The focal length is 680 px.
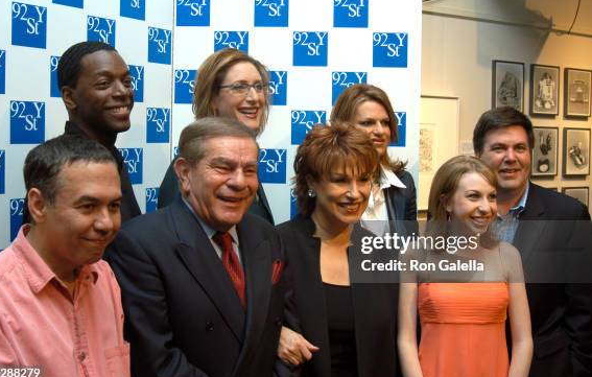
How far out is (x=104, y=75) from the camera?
2681 mm

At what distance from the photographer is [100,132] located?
272 centimetres

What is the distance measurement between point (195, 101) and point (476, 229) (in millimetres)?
1364

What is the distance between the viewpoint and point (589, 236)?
311 cm

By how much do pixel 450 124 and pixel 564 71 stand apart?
1.49 metres

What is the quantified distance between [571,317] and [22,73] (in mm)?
2683

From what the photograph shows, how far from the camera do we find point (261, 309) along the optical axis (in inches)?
86.7

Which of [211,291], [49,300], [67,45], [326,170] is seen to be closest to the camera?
[49,300]

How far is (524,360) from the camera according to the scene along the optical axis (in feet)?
8.56

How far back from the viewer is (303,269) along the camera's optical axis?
2.51 m

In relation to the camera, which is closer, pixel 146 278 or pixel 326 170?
pixel 146 278

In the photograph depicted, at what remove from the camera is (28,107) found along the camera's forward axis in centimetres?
303

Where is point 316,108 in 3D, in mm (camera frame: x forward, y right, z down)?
(4013, 123, -475)

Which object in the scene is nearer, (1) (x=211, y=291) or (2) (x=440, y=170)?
(1) (x=211, y=291)

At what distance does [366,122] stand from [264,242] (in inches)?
41.3

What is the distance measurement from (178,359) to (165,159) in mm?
2209

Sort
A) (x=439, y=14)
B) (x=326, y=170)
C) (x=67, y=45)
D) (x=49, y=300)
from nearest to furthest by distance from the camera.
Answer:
(x=49, y=300)
(x=326, y=170)
(x=67, y=45)
(x=439, y=14)

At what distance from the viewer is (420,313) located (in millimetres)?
2606

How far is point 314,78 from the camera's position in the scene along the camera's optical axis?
13.2 ft

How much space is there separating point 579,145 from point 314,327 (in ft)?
15.3

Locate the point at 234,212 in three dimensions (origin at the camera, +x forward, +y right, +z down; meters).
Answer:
(2.18, -0.20, 0.08)

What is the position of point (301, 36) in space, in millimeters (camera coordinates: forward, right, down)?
(3984, 31, -895)

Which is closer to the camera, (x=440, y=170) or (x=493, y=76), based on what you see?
(x=440, y=170)
